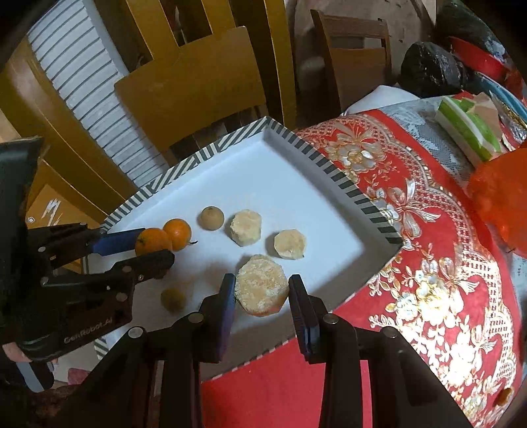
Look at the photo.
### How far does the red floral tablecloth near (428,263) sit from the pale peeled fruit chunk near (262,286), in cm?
18.8 cm

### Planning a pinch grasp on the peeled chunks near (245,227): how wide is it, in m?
0.033 m

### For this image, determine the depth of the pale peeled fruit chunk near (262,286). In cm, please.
11.2 cm

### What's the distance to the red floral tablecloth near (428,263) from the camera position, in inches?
6.3 in

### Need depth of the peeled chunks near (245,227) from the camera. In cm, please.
19.4 cm

